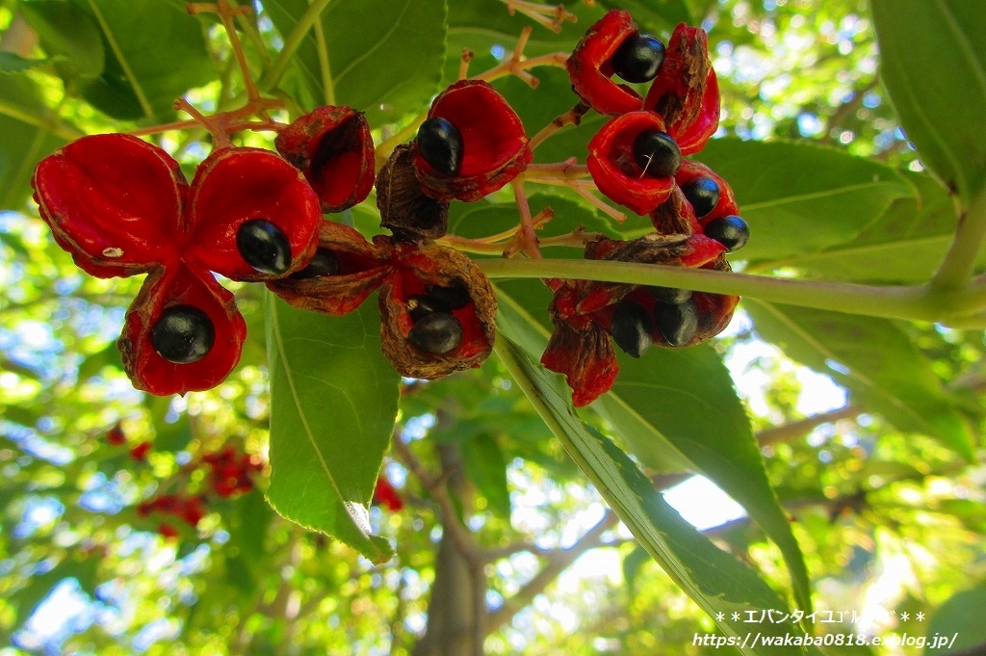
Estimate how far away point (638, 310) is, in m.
0.060
